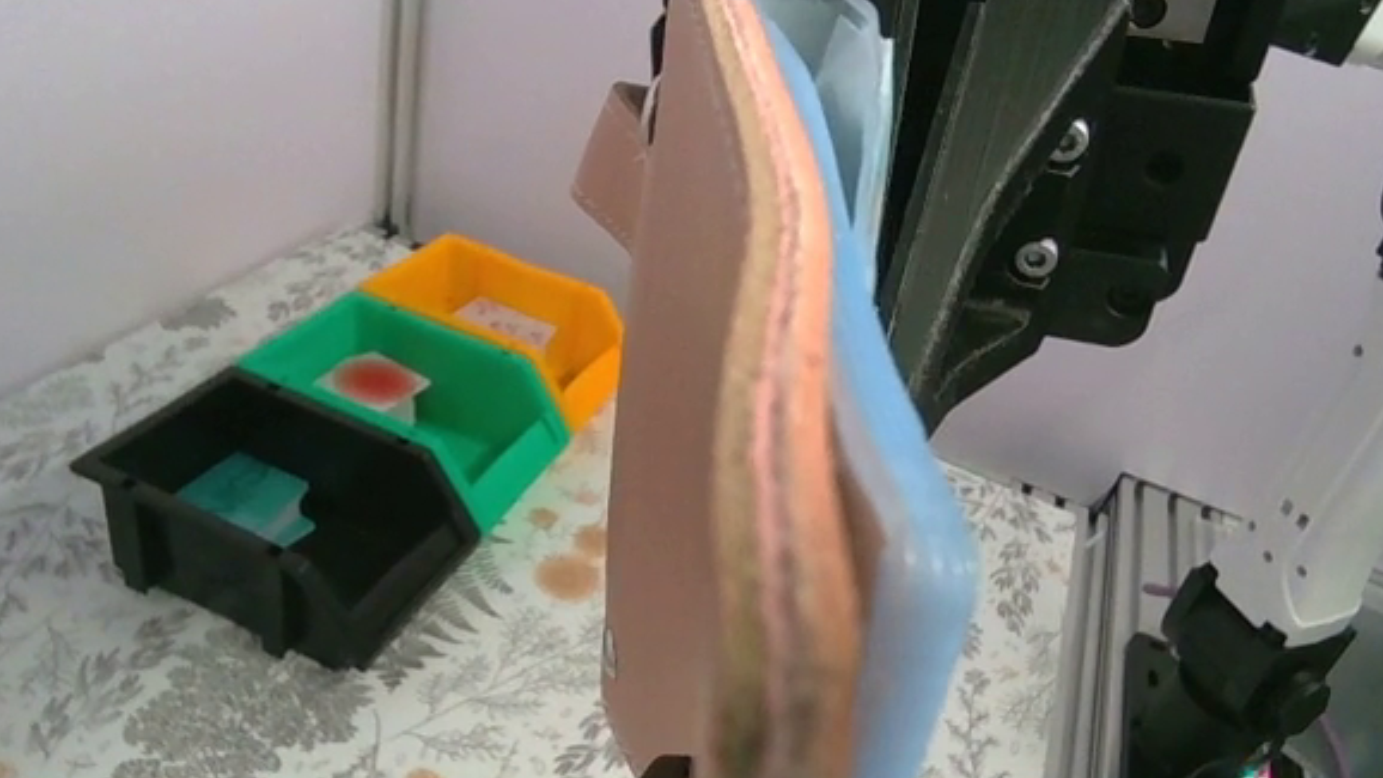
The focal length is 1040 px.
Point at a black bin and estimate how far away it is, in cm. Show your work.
Position in the image: (324, 594)
Opposite edges: (111, 439), (431, 590)
Size in pixels = √((431 − 111)² + (590 − 439)²) = 354 px
True size ≈ 18.7 cm
Depth = focal length × true size ÷ size in pixels = 1040 × 18.7 ÷ 354 = 54.9 cm
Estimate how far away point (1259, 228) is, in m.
0.774
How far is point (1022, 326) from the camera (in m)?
0.172
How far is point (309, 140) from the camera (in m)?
0.864
